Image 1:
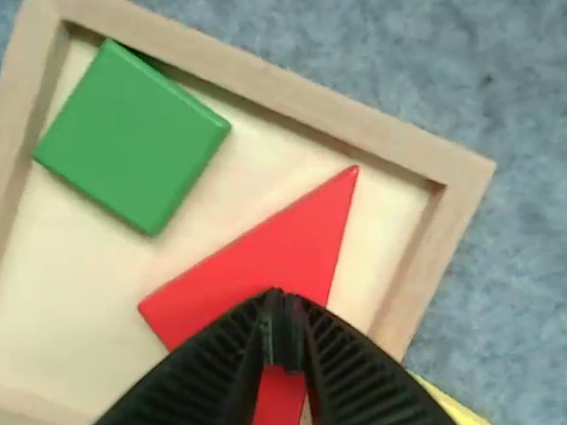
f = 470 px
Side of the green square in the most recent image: left.
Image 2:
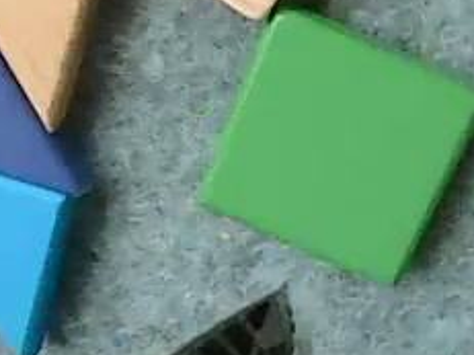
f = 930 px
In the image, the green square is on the right.
